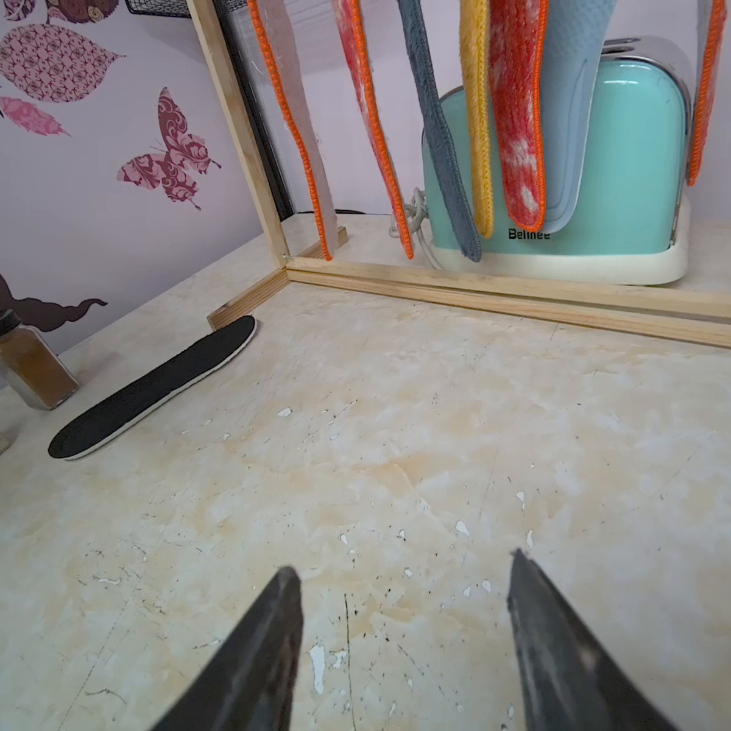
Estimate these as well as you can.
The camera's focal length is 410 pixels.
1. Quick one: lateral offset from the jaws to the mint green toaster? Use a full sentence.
Seen from the wrist camera, the mint green toaster is offset from the fingertips by 202 millimetres to the right.
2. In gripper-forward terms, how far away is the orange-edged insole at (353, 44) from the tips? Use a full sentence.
Looking down the gripper's axis, the fingertips are behind the orange-edged insole at (353, 44) by 294 millimetres.
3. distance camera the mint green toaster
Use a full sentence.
Measured from the camera, the mint green toaster is 390 millimetres away.
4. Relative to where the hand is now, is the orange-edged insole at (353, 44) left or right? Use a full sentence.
The orange-edged insole at (353, 44) is positioned to the gripper's left.
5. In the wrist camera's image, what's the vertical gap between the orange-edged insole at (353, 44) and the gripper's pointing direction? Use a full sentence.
For the arm to point straight at the orange-edged insole at (353, 44), its up/down shift in the gripper's own frame is 141 millimetres up.
